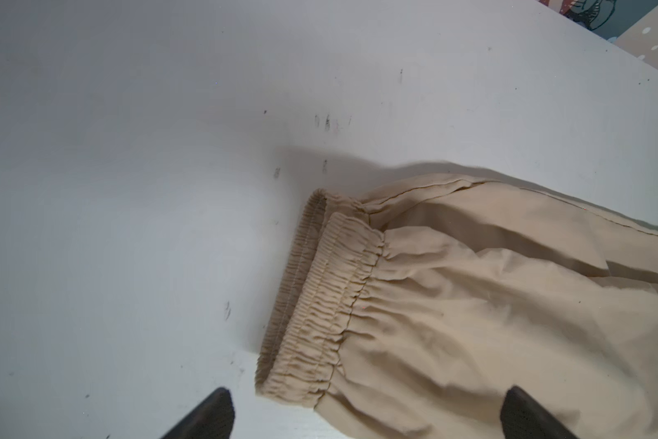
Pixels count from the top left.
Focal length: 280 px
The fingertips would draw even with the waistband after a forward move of 9cm.
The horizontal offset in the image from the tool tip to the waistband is 3cm to the left.
